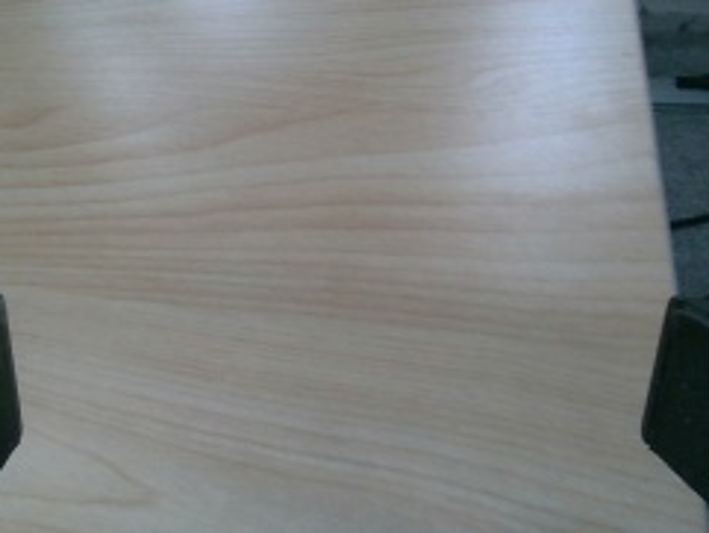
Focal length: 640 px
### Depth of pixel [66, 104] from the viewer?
23.3 centimeters

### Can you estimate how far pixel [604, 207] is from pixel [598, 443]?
6.7 centimeters

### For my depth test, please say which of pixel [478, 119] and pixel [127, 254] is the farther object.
Pixel [478, 119]

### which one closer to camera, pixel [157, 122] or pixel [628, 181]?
Pixel [628, 181]

